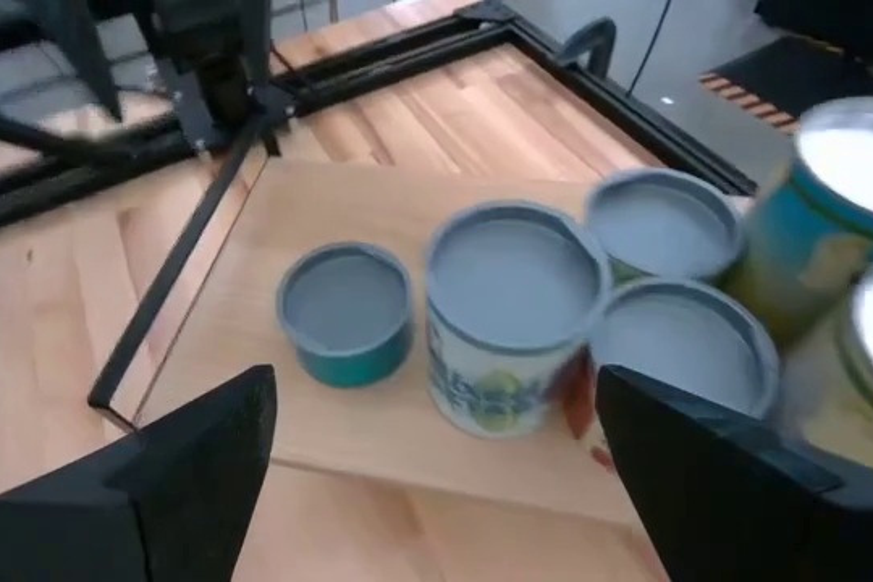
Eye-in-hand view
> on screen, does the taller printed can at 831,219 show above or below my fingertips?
Above
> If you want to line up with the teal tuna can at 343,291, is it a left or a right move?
Left
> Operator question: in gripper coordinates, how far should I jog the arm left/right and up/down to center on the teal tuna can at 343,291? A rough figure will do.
4 centimetres to the left and 3 centimetres down
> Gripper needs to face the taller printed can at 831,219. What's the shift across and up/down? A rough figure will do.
14 centimetres to the right and 2 centimetres up
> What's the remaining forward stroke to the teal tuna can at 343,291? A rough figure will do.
15 centimetres
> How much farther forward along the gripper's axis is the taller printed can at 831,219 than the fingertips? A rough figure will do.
8 centimetres
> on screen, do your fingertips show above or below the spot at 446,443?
Above
